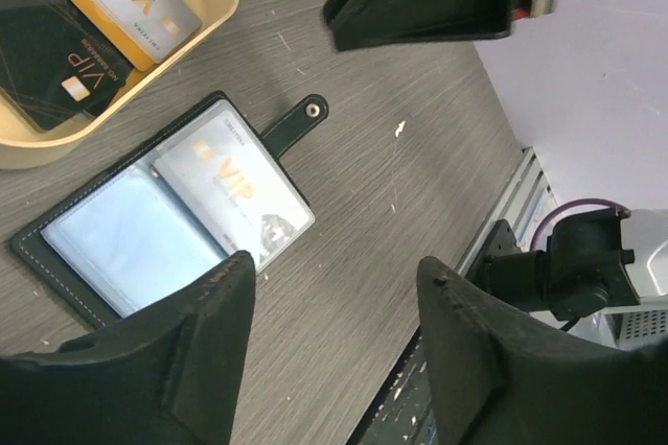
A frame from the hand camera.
Input: From the camera's view, the space between the silver credit card seen at (216, 166) and the dark card seen at (7, 17) lies on which side of the dark card seen at (7, 17), left or right?
A. right
B. left
Output: A. right
Input: If this photo were flipped top-to-bottom, which side of the dark card seen at (7, 17) would the silver credit card seen at (216, 166) be on: right or left?
A. left
B. right
Output: B. right
Input: If a level laser beam moves upward across the image from its bottom, which of the dark card seen at (7, 17) or the silver credit card seen at (216, 166) does it cross first?
A. the dark card
B. the silver credit card
Output: B. the silver credit card
